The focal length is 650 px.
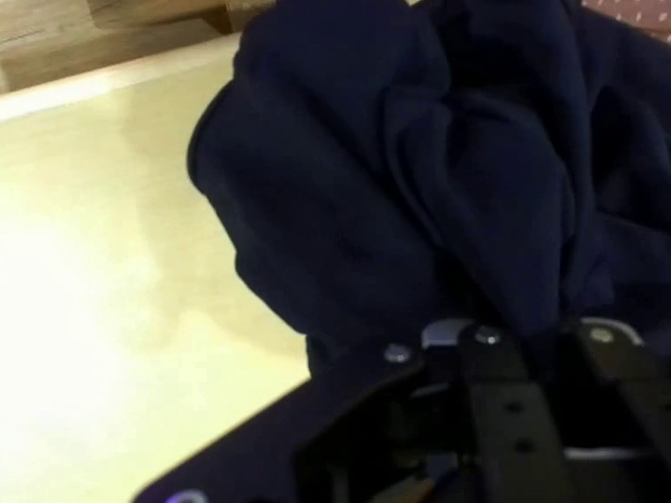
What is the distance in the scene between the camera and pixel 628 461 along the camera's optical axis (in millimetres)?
93

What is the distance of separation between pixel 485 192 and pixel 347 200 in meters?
0.03

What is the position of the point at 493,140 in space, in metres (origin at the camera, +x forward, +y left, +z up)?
(0.136, -0.034, 0.024)

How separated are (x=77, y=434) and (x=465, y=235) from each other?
2.469 ft

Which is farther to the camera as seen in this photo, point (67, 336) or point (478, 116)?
point (67, 336)

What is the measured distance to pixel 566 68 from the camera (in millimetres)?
140

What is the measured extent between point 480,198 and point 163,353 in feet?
2.24

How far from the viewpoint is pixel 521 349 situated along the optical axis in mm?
129

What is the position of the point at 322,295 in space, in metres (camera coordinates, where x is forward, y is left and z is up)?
(0.151, 0.003, -0.010)

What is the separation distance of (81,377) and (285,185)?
693 millimetres

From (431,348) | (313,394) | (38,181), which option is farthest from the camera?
(38,181)

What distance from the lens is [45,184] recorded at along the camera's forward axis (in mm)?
722

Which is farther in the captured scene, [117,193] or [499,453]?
[117,193]

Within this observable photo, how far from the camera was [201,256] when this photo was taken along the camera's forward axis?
74.5 cm

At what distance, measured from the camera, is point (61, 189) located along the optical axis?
72.4cm

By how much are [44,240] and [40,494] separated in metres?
0.30

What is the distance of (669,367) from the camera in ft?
0.38

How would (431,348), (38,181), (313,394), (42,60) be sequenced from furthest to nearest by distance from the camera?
(42,60), (38,181), (431,348), (313,394)

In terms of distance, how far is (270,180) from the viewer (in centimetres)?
15.1

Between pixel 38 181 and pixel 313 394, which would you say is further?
pixel 38 181

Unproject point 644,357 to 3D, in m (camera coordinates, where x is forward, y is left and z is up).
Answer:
(0.116, -0.057, -0.020)

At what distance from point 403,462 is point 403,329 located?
32 mm

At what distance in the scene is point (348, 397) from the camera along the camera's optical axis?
10.8 cm
